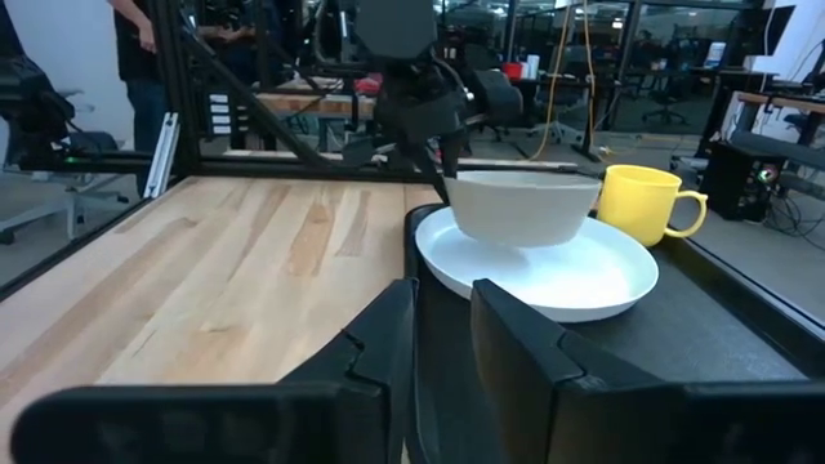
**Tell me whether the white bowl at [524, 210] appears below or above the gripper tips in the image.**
Above

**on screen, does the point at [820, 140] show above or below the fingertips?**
Above

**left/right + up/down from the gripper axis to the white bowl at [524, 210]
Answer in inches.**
Right 3.5 inches, then down 2.3 inches

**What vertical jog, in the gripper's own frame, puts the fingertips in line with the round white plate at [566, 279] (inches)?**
Down 5.6 inches

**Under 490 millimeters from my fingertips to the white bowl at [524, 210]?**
Yes

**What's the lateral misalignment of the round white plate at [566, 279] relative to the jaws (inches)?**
Right 5.9 inches

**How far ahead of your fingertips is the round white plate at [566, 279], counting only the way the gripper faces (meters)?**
About 0.297 meters

